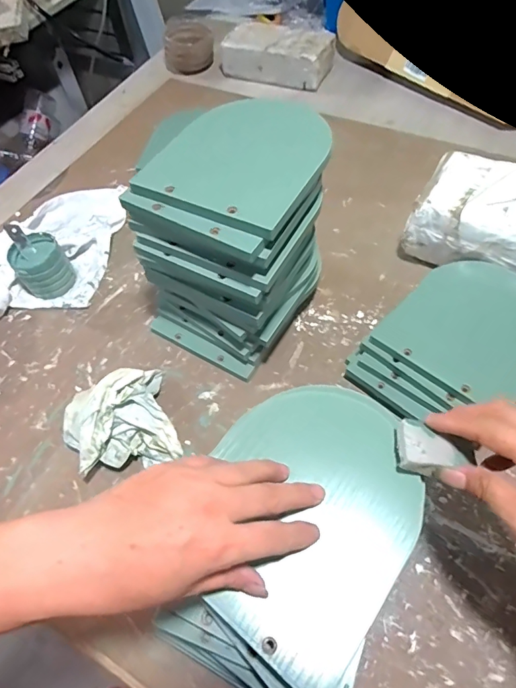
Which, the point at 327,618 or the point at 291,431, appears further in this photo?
the point at 291,431

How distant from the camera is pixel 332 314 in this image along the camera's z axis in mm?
559

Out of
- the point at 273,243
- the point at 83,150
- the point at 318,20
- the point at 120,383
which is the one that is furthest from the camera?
the point at 318,20

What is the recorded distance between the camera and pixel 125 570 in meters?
0.218

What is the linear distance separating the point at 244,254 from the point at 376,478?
0.201m

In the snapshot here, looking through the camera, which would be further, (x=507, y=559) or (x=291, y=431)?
(x=507, y=559)

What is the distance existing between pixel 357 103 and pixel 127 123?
45.2 centimetres

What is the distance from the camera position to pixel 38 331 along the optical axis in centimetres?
58.0

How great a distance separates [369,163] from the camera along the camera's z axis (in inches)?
28.49

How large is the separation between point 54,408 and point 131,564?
34.7cm

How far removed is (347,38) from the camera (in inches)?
34.27

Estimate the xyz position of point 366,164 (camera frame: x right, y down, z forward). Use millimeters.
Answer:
(181, -299, 722)

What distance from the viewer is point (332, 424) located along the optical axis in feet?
1.091

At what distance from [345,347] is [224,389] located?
0.155 metres

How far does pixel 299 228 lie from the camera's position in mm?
413

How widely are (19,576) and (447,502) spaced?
37.6 centimetres

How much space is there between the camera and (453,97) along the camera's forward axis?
765 millimetres

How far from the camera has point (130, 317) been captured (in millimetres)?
580

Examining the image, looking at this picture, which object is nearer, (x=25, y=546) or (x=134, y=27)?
(x=25, y=546)

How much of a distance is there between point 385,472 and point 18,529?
0.769 feet

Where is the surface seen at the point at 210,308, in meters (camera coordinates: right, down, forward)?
(-0.052, -0.039, 0.478)

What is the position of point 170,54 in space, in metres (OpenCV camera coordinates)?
(-0.181, -0.603, 0.899)

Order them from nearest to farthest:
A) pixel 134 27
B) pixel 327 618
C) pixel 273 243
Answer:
pixel 327 618, pixel 273 243, pixel 134 27
